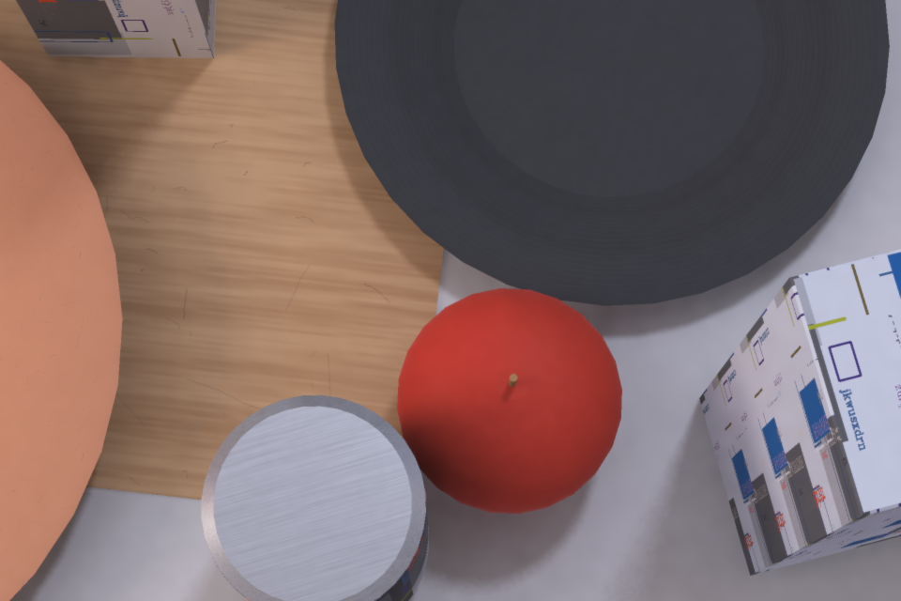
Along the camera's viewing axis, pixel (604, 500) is 0.724 meters out.
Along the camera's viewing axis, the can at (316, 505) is 0.600 meters out.
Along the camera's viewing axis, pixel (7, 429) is 0.718 meters out.
